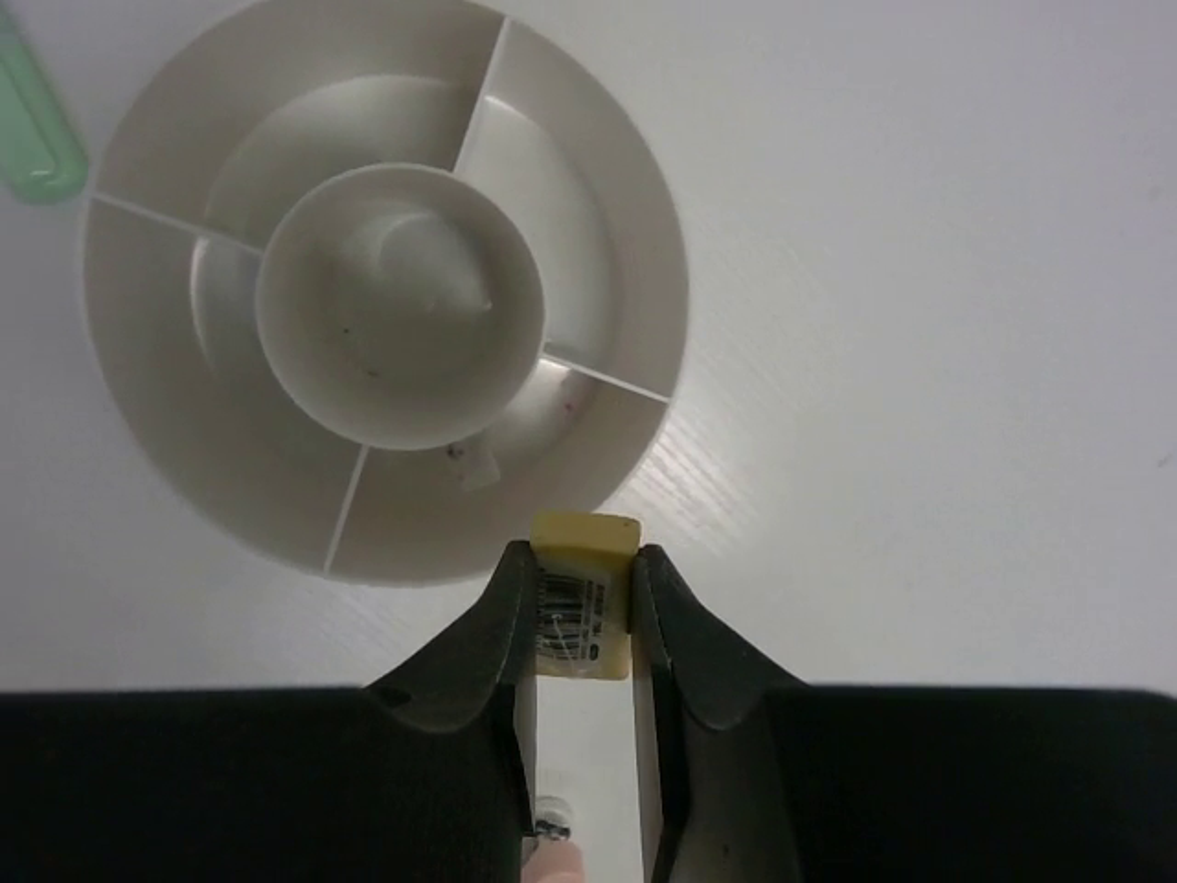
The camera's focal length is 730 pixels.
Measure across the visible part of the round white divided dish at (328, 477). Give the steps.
Physical span ≈ 15.2 cm
Edge pixels: (85, 292), (686, 292)
Span in pixels = 686 − 85 = 601 px
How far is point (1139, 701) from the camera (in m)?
0.034
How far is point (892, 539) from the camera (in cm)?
34.0
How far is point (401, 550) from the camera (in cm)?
20.9
